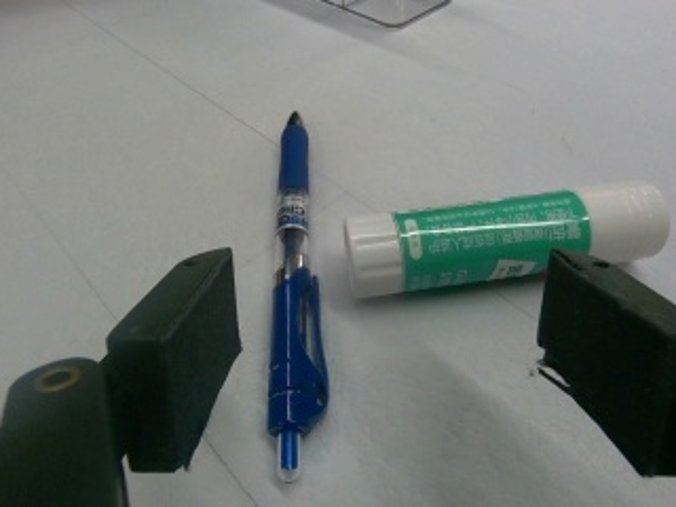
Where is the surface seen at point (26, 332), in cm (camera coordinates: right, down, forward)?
(-9.9, 2.5, 14.8)

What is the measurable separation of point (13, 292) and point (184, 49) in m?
0.169

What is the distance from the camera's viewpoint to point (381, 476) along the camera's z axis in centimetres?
11.5

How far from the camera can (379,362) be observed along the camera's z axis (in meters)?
0.135

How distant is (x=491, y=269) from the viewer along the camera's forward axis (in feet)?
0.446

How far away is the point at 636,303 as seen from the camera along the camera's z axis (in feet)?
0.238

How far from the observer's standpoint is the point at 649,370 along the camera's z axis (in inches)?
2.66

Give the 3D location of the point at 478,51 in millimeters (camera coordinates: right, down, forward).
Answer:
(76, -109, 246)

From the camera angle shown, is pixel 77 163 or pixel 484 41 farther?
pixel 484 41

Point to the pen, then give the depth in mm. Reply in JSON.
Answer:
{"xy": [292, 307], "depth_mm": 137}

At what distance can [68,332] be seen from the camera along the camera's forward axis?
14.7cm

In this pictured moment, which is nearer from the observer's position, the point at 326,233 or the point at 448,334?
the point at 448,334

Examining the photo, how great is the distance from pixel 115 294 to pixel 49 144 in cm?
10.2

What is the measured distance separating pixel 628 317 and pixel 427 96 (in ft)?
0.567

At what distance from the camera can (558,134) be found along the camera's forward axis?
0.198 meters

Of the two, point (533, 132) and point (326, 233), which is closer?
point (326, 233)

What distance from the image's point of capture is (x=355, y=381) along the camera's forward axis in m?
0.132
